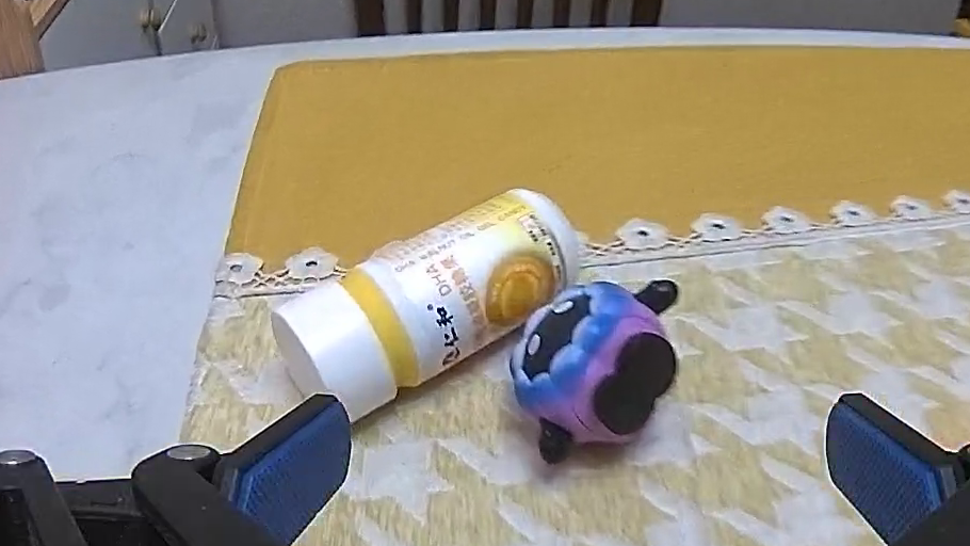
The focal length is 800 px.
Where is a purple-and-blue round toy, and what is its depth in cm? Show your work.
Location: (588, 360)
Edges: (513, 390), (668, 342)
Apparent size = sqrt((668 - 513)**2 + (390 - 342)**2) = 162 px
True size ~ 4.9 cm
Depth = focal length * true size / apparent size = 800 * 4.9 / 162 = 24.2 cm
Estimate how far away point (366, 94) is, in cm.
42.5
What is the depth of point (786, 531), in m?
0.236
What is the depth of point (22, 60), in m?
0.437
